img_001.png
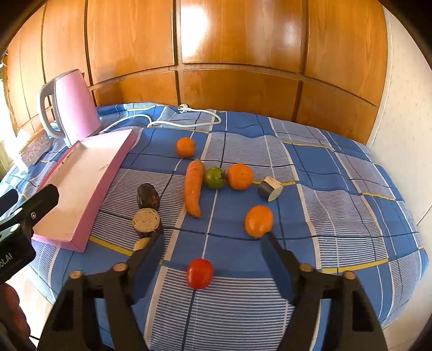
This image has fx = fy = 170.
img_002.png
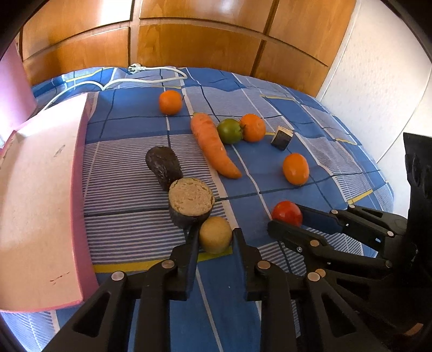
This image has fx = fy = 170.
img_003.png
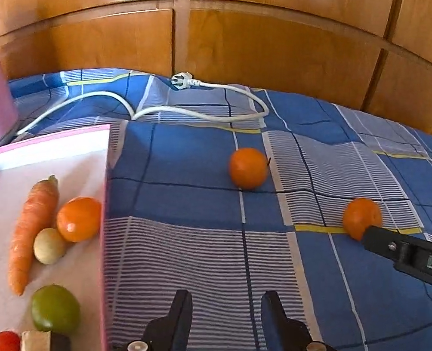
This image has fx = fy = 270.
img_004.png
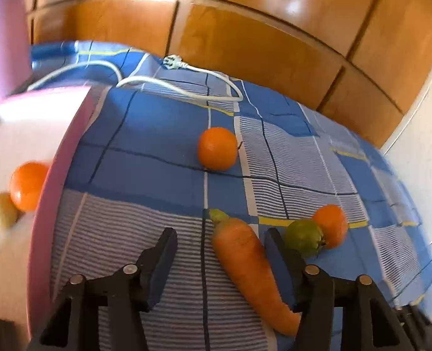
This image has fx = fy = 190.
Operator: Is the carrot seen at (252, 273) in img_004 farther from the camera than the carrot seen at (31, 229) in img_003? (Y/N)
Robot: N
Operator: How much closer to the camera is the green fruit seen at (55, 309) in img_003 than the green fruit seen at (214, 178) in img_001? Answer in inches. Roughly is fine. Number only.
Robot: 5
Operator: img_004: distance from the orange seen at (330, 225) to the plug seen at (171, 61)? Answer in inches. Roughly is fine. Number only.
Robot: 15
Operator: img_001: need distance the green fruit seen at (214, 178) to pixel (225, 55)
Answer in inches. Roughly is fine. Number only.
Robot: 16
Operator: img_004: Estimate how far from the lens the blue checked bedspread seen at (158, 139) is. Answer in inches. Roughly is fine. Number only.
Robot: 7
